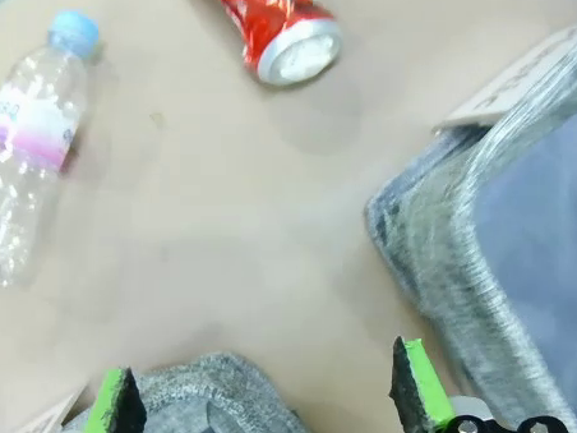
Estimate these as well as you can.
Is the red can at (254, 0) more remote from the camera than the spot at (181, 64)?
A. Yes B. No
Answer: B. No
